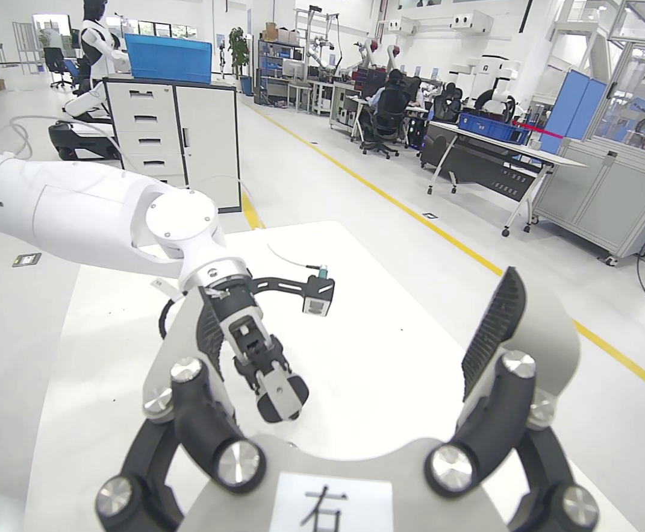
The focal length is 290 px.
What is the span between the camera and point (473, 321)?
1.586 metres

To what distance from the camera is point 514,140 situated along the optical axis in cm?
252.2

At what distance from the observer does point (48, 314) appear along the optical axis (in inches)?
53.02

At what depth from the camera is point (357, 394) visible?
0.394 m

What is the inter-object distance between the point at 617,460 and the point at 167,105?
2.937 meters

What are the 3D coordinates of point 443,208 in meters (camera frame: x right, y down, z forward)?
(1.286, -0.617, 2.953)

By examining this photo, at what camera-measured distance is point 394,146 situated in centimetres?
540.0

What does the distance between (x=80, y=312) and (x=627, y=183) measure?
333.4 centimetres

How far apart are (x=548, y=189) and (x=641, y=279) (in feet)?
3.519

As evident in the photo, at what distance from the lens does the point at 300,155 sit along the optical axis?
13.574 feet

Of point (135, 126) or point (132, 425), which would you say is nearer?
point (132, 425)

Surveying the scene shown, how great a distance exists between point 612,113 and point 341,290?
3.250 meters

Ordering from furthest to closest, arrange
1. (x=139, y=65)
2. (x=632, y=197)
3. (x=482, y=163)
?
(x=482, y=163) → (x=632, y=197) → (x=139, y=65)

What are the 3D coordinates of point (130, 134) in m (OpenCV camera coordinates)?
(-1.246, -0.861, 1.839)

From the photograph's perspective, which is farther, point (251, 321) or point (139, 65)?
point (139, 65)

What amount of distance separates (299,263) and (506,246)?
2350 mm

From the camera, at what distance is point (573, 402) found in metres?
1.172

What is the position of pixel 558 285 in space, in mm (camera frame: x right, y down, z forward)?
(1682, 137, 1907)

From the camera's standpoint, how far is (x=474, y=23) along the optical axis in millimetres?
5318

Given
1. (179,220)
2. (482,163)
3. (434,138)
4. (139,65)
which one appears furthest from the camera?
(434,138)

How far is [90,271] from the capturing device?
1.945ft

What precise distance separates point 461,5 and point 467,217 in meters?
5.676
